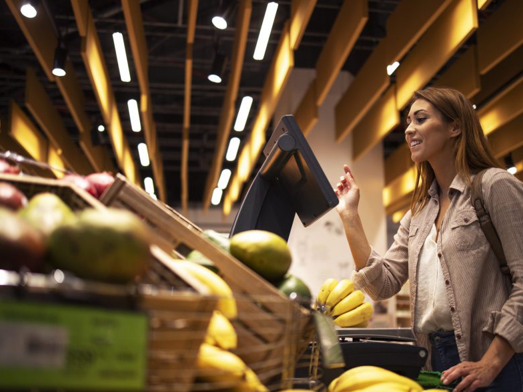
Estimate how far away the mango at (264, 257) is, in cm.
121.2
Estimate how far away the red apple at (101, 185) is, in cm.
134.8
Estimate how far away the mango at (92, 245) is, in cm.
74.6
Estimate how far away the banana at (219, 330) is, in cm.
99.8
